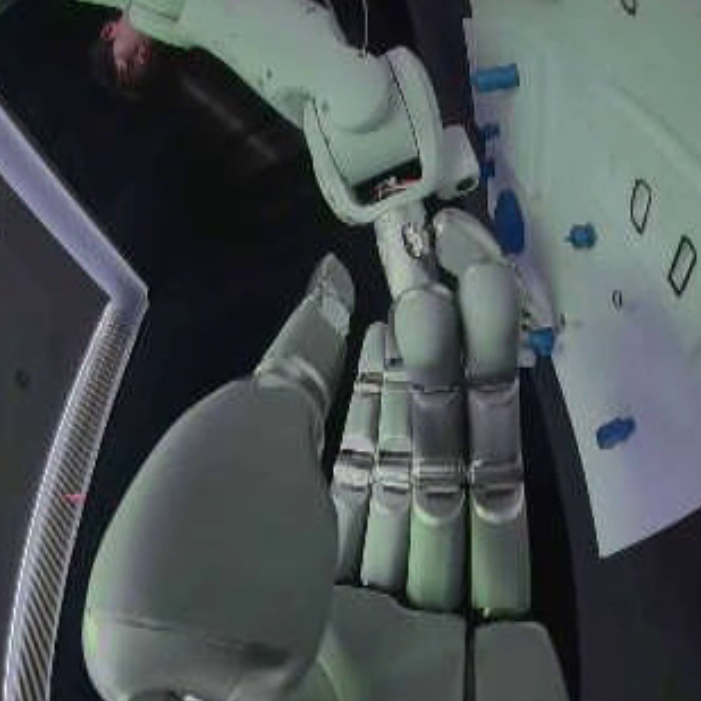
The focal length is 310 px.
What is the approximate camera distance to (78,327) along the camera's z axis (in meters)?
1.081

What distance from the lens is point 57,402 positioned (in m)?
0.950

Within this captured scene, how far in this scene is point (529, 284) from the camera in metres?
0.310

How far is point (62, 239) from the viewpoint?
0.987 meters

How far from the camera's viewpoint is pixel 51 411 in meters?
0.912

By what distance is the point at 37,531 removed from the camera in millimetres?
747

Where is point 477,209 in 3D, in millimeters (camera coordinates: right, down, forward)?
(201, -179, 453)

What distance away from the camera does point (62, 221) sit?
980 mm

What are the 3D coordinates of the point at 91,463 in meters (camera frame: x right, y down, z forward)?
(-1.236, 0.405, 1.077)

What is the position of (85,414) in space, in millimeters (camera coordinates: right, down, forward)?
(-1250, 203, 1079)

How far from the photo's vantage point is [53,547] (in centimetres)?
80.1

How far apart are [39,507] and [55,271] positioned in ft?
2.845

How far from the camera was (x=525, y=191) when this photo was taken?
0.271 metres
